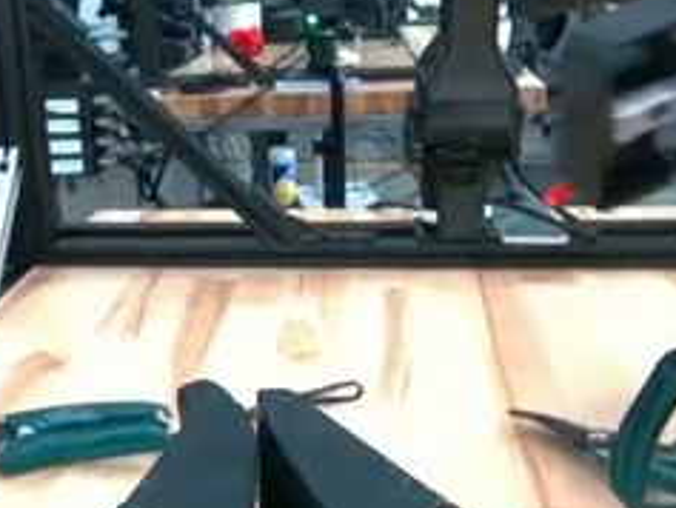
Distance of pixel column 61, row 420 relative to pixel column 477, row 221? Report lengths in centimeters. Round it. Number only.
41
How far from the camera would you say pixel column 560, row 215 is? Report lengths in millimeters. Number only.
811
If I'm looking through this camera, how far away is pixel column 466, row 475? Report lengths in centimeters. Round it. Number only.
48
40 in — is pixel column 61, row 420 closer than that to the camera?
Yep
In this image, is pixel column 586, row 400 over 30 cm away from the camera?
Yep
